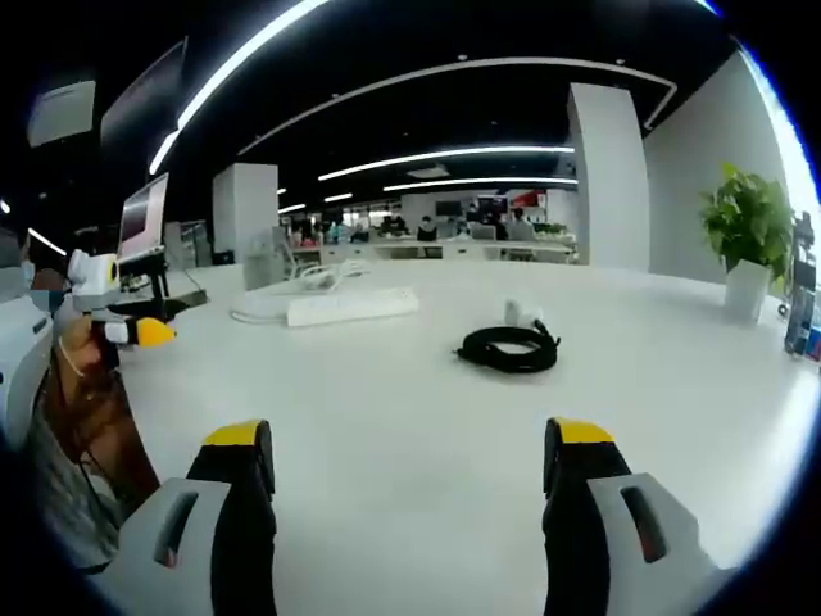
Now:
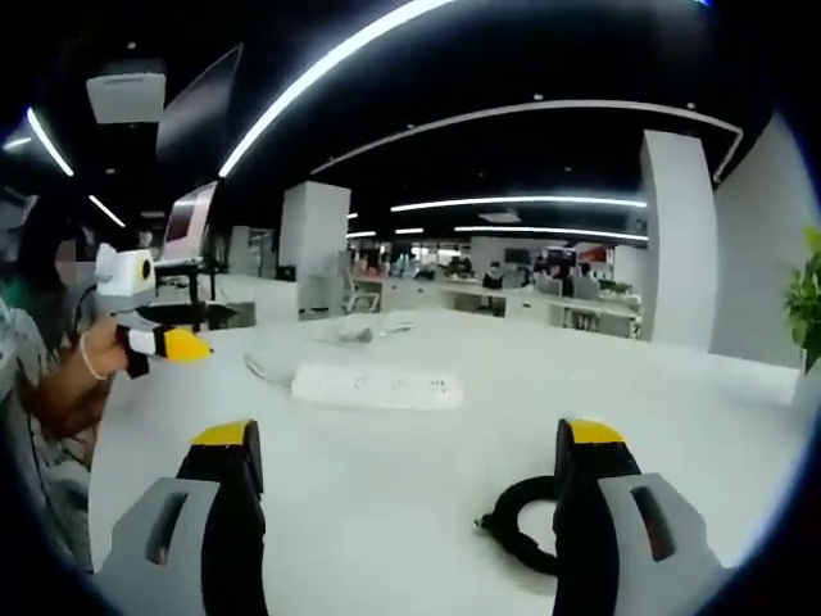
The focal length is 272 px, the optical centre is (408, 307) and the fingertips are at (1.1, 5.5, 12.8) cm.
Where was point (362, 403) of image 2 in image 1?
[344, 317]
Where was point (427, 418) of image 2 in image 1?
[398, 318]
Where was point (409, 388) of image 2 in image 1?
[380, 298]
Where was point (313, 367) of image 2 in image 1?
[300, 300]
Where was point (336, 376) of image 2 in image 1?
[320, 303]
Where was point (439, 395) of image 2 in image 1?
[404, 302]
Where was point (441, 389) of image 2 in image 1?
[405, 297]
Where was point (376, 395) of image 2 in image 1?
[356, 308]
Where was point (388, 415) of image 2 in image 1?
[367, 321]
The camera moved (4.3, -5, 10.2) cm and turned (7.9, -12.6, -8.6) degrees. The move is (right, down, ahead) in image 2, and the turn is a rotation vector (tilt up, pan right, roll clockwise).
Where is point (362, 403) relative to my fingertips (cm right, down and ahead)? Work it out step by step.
In image 1: (344, 317)
Lens distortion: too large to triangulate
Estimated depth ≈ 30.2 cm
Right of the camera ≈ -5.5 cm
Down from the camera ≈ 11.3 cm
Offset = (right, down, depth) − fingertips = (-5.5, 11.3, 30.2) − (1.1, 5.5, 12.8) = (-6.6, 5.8, 17.4) cm
If I closed now, would that point be between the fingertips? no
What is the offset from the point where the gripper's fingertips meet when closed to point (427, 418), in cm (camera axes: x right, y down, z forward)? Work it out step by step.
In image 1: (398, 318)
Lens distortion: too large to triangulate
Estimated depth ≈ 28.6 cm
Right of the camera ≈ 2.0 cm
Down from the camera ≈ 12.5 cm
Offset = (right, down, depth) − fingertips = (2.0, 12.5, 28.6) − (1.1, 5.5, 12.8) = (0.9, 7.0, 15.8) cm
If I closed now, would that point be between the fingertips? no
